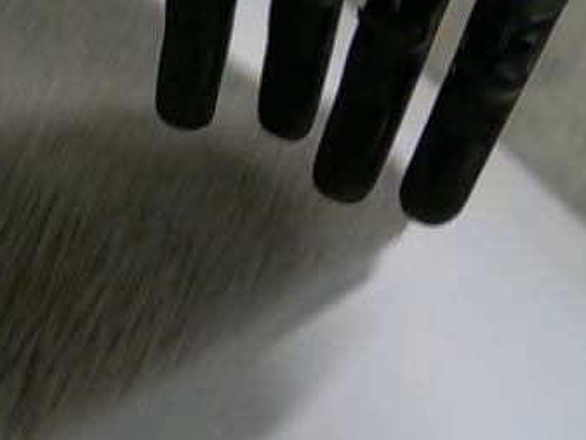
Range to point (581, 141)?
620 millimetres
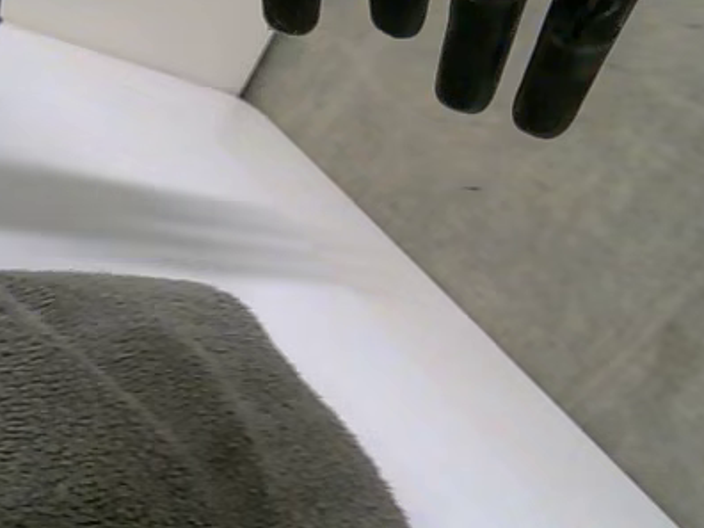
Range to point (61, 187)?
453 millimetres
